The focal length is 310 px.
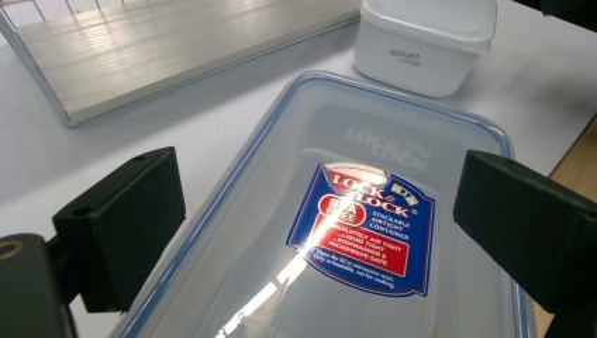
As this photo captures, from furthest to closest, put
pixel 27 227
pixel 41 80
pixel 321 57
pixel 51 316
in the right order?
pixel 321 57 → pixel 41 80 → pixel 27 227 → pixel 51 316

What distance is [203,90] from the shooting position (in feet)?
0.89

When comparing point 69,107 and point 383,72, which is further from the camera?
point 383,72

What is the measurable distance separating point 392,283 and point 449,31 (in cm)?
20.0

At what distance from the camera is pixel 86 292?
6.6 centimetres

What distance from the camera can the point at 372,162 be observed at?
23.5 cm

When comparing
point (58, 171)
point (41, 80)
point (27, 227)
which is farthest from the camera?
point (41, 80)

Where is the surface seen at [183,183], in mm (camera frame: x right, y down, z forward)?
(-78, 10, 208)

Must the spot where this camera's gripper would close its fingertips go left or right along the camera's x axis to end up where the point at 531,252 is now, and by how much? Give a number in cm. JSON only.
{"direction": "right", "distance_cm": 5.0}

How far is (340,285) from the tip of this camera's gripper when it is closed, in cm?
9.8

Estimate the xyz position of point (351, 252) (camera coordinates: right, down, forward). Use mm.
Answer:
(32, 51, 186)

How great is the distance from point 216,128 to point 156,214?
0.17 meters

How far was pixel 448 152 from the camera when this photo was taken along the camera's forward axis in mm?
249

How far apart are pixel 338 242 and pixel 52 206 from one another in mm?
180

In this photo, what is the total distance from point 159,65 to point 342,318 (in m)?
0.25

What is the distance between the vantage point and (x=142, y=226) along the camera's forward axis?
75mm

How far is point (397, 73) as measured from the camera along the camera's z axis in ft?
0.96

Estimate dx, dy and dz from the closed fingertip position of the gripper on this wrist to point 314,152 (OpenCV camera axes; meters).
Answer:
(0.008, -0.008, 0.128)

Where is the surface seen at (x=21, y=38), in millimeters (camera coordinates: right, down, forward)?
(-251, -118, 276)

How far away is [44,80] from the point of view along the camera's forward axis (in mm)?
240

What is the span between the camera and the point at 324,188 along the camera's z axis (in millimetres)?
216

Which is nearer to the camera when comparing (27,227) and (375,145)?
(27,227)

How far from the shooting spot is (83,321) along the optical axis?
0.489 feet

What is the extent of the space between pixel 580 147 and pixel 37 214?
42.3 centimetres

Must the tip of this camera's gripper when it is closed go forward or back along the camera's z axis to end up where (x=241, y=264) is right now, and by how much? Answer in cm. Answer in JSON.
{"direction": "forward", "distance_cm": 6.8}

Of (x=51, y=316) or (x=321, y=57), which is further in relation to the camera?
(x=321, y=57)

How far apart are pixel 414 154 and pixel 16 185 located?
281mm
